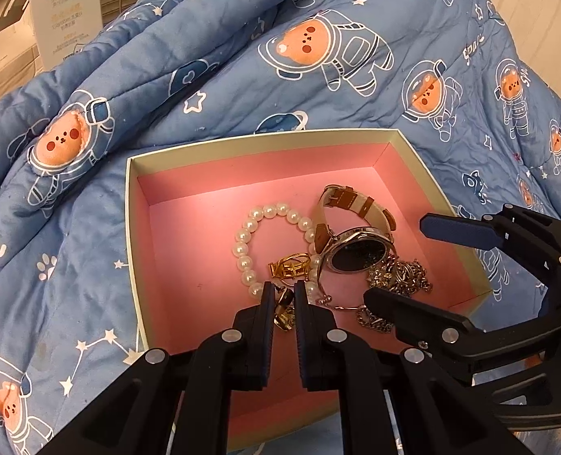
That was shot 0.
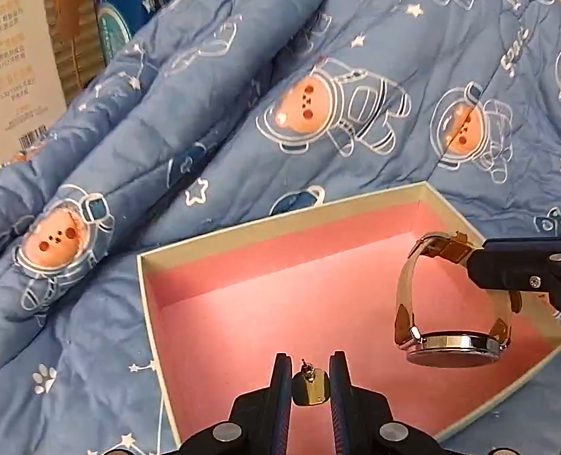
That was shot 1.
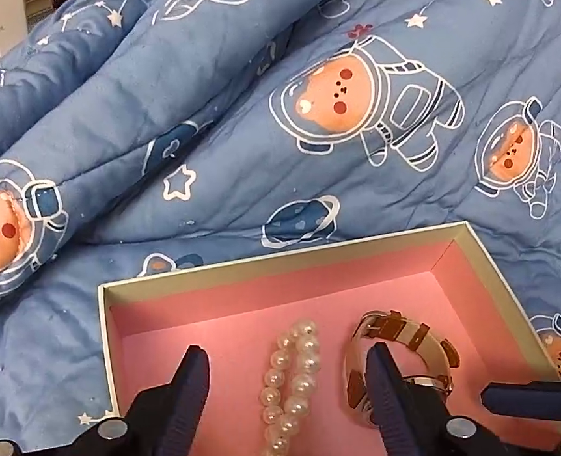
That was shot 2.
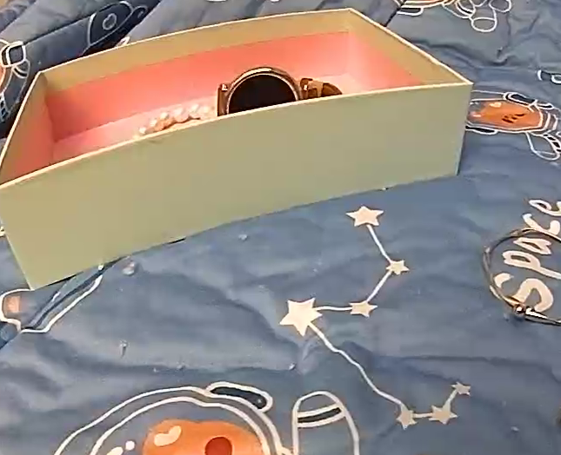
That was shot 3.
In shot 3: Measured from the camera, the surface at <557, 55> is 37.0 centimeters away.
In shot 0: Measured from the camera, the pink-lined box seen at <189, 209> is 16.2 centimeters away.
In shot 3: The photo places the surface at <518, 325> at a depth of 15.9 centimeters.
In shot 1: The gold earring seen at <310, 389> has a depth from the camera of 12.1 centimeters.
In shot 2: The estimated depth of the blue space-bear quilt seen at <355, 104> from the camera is 21.0 centimeters.
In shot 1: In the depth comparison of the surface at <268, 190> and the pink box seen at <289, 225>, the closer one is the pink box seen at <289, 225>.
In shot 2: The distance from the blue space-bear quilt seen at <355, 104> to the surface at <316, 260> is 8.9 centimeters.
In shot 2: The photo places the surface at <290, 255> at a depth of 18.0 centimeters.
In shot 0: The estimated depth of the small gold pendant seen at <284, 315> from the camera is 13.8 centimeters.
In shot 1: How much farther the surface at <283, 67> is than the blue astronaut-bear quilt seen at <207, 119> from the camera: 7.8 centimeters.
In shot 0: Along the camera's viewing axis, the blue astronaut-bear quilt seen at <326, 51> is 15.8 centimeters out.
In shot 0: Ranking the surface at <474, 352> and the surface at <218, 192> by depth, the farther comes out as the surface at <218, 192>.
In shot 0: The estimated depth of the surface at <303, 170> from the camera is 18.8 centimeters.
